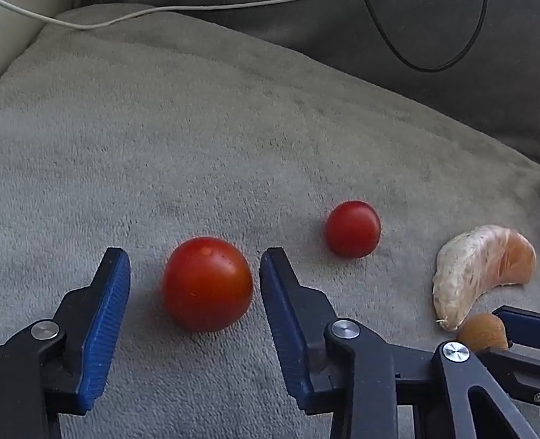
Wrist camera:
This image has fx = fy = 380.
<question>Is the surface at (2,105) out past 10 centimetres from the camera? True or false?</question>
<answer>True</answer>
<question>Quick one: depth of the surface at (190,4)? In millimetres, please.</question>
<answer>234 millimetres</answer>
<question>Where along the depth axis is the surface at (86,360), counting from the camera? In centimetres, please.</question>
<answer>6.9 centimetres</answer>
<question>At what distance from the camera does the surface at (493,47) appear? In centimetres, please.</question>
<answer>26.2 centimetres</answer>
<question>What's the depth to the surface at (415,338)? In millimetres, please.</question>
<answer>162 millimetres</answer>
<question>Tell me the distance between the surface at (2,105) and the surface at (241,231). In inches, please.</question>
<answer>4.9 inches</answer>
